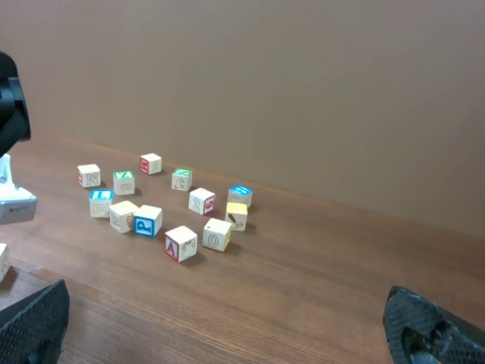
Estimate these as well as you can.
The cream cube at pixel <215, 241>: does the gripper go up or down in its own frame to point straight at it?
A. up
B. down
B

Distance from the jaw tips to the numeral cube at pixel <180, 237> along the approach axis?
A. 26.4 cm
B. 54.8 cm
A

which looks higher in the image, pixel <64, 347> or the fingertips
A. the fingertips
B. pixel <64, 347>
A

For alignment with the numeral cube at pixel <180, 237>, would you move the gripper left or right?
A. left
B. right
A

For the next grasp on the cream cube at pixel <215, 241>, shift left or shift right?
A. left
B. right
A

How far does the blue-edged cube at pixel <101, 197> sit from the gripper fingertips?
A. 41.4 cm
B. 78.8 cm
A

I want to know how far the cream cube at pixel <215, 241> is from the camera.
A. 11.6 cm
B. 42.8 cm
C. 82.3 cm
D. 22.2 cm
B

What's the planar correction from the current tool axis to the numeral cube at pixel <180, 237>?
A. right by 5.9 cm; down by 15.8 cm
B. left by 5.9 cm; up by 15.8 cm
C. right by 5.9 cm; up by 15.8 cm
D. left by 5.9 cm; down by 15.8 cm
D

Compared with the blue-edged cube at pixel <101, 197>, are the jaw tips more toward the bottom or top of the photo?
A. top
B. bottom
B

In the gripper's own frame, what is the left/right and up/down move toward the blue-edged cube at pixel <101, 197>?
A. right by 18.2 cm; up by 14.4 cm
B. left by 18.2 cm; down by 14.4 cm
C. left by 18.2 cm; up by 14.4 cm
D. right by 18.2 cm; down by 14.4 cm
B

